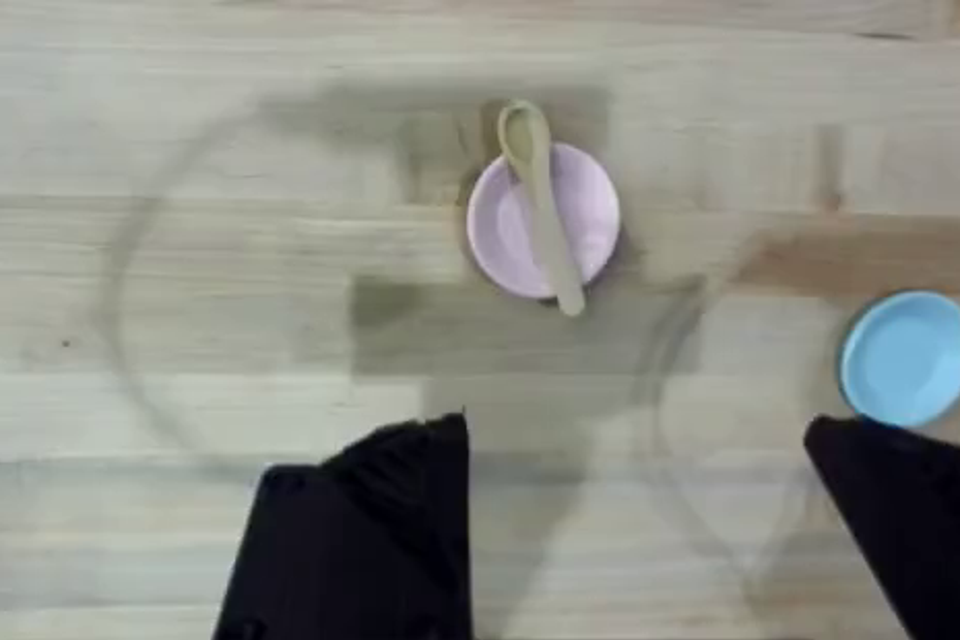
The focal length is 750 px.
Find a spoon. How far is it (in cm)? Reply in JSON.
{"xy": [539, 201], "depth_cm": 38.8}
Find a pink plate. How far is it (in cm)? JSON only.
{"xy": [583, 203], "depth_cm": 39.1}
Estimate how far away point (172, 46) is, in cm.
36.2
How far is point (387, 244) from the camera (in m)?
0.40
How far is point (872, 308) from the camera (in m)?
0.42
